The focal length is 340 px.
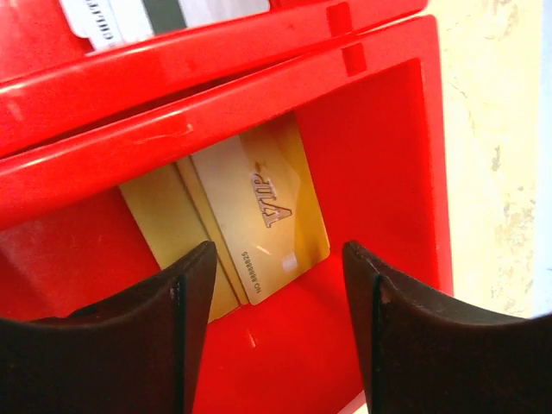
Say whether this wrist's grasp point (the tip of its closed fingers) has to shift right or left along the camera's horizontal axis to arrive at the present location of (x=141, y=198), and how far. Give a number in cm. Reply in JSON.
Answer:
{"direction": "left", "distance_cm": 5.3}

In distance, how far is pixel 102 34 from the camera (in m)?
0.110

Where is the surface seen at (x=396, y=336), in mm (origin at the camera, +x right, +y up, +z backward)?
(28, -30, -81)

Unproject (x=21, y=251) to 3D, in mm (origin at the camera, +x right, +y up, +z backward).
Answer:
(-93, -14, -120)

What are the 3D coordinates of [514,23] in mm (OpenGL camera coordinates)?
(174, 140, -250)

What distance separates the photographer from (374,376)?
0.101m

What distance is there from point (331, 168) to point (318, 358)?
84 mm

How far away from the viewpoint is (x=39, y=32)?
0.107 m

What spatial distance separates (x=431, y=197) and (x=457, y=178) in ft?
0.532

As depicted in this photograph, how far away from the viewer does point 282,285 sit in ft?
0.580

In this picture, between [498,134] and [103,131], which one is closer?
[103,131]

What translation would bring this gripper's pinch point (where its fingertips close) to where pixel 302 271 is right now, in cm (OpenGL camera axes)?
(1.2, -1.6, -3.2)

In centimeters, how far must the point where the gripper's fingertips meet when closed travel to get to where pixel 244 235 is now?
1.8

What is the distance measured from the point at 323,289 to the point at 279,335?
32 mm

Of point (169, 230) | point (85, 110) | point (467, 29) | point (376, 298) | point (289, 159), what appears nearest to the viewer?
point (85, 110)

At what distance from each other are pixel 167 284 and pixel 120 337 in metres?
0.032

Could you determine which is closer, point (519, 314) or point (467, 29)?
point (467, 29)

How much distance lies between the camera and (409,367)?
0.240ft

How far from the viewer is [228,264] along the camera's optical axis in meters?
0.158

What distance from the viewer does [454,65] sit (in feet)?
0.738

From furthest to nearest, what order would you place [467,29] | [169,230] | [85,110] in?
[467,29]
[169,230]
[85,110]

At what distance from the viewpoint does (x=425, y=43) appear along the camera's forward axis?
0.307 feet

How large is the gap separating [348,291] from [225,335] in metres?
0.064

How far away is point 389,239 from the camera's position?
0.146 metres

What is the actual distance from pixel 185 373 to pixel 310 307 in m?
0.077

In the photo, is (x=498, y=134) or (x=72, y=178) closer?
(x=72, y=178)

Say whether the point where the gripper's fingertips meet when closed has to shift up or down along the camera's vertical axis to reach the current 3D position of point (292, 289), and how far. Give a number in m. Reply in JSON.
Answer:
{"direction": "down", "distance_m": 0.025}
